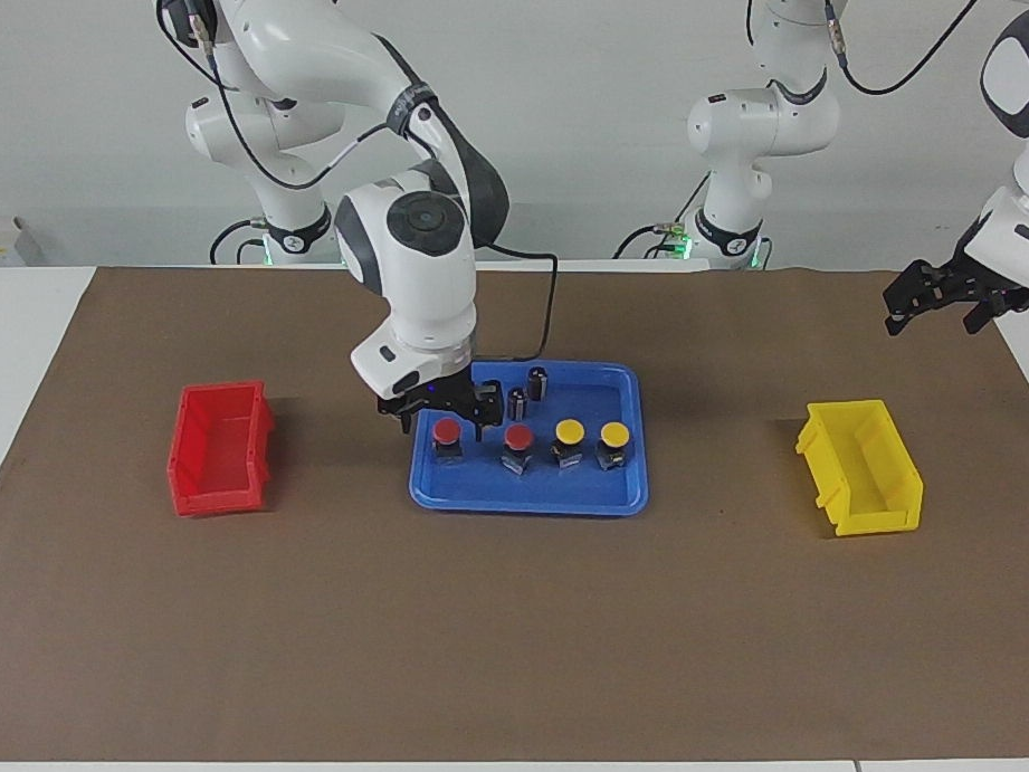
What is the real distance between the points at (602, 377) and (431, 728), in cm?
56.8
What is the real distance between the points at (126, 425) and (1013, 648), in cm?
125.5
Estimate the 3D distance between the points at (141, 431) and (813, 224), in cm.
182.2
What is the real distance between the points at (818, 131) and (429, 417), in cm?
78.6
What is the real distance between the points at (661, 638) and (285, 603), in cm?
48.2
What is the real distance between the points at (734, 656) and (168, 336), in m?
0.99
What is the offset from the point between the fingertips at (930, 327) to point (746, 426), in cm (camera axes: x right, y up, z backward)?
-11.2, -12.1, -27.6
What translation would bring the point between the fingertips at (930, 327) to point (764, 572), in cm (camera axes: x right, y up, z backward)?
-13.4, -31.2, -14.3
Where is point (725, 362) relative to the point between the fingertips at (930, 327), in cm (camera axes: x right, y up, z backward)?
-12.2, -1.9, -34.9
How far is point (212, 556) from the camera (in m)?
0.92
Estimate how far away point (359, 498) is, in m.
0.97
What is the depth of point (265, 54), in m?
0.69
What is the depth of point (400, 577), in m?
0.90
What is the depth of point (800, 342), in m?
1.15
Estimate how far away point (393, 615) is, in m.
0.88
